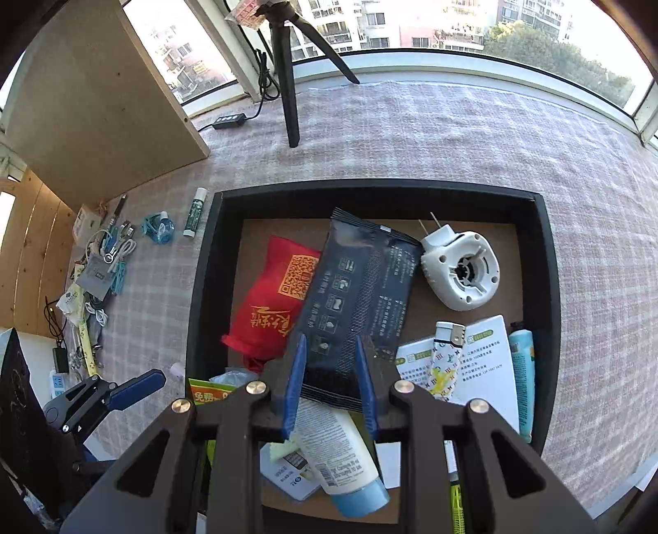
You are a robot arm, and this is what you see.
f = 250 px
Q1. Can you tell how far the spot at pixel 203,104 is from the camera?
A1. 35.3cm

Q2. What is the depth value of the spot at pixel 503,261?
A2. 20.4cm

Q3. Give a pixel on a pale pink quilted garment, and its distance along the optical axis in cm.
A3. This image doesn't seem to have a pale pink quilted garment in it.

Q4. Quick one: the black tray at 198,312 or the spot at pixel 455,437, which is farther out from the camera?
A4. The black tray at 198,312

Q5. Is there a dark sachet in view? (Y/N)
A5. Y

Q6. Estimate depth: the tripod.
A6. 22.2cm

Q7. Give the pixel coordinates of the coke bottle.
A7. I can't see the coke bottle here.

